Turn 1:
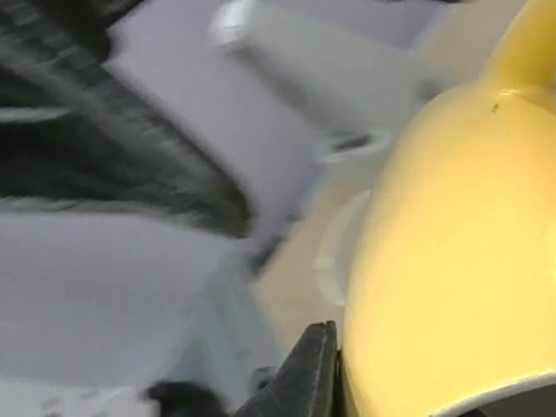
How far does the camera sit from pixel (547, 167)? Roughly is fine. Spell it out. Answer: four inches
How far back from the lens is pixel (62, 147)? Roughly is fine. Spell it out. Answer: six inches
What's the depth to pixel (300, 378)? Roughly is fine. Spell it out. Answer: four inches
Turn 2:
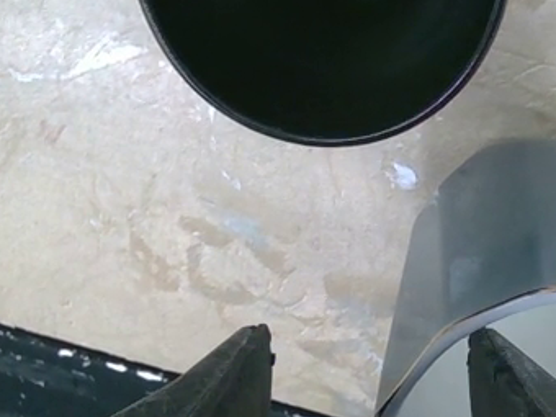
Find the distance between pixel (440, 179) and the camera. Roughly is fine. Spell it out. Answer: nine inches
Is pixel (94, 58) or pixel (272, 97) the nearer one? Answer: pixel (272, 97)
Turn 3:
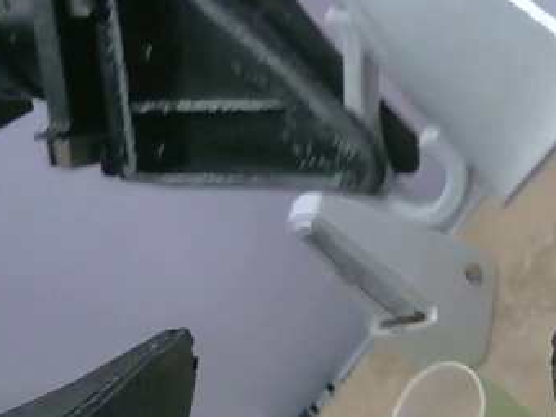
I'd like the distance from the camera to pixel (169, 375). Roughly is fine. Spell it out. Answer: five inches
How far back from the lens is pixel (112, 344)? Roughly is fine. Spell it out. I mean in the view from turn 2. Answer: eleven inches
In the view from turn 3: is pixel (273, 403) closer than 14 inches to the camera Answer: nope
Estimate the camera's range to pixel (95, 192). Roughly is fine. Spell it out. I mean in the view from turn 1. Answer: six inches
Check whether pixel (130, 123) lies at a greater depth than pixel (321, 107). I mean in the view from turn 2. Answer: yep
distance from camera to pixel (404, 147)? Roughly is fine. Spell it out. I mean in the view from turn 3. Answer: eight inches
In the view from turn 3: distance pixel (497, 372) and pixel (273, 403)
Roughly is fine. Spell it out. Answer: twelve inches
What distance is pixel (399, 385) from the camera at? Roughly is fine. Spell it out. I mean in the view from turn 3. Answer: twenty-six inches
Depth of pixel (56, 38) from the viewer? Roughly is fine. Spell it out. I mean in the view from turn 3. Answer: nine inches
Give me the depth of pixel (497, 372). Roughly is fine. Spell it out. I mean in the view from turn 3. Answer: twenty-three inches
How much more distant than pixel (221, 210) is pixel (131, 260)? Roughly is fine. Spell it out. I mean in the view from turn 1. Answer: twenty-six inches
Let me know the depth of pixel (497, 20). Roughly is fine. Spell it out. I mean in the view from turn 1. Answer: twenty-two inches
